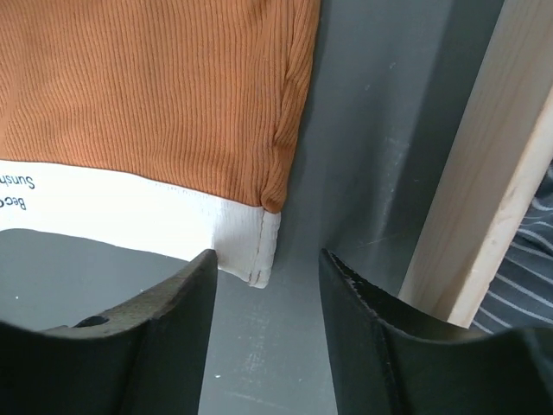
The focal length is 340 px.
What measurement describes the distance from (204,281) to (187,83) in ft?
0.25

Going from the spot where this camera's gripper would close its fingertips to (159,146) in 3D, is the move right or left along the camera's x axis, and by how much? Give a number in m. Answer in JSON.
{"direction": "left", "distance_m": 0.045}

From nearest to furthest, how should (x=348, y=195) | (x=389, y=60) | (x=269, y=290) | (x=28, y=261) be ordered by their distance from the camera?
(x=389, y=60) < (x=348, y=195) < (x=269, y=290) < (x=28, y=261)

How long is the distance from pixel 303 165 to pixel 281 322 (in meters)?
0.08

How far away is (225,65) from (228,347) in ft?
0.46

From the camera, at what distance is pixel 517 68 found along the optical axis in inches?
3.49

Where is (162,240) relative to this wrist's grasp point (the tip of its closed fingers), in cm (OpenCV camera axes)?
(-5.0, -0.6, 1.1)

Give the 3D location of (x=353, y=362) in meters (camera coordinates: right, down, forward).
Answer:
(0.019, 0.038, 0.084)

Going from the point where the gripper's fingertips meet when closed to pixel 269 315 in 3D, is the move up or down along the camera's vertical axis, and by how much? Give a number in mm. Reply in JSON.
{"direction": "down", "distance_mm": 32}

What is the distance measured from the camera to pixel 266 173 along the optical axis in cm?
13.3

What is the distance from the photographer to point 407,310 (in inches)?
3.28

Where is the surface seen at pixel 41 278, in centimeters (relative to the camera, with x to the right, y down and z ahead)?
(-13.4, 3.9, 19.1)

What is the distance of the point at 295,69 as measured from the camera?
12.0cm

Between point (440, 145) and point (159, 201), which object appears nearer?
point (440, 145)

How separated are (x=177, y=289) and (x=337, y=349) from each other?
52 mm

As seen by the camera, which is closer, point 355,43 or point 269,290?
point 355,43

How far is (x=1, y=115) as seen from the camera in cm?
15.0

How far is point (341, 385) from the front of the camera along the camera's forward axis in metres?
0.10

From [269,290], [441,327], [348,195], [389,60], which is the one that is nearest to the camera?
[441,327]

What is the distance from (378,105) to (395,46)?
2.0cm

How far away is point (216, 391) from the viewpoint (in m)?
0.20

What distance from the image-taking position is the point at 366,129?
0.418 feet

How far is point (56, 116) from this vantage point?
14.6 cm

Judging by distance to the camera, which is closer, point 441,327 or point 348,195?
point 441,327

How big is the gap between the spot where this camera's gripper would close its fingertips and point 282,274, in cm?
1.6

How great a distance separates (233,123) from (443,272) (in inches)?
3.57

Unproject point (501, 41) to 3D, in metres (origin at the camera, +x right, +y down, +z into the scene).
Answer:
(0.068, -0.051, 0.101)
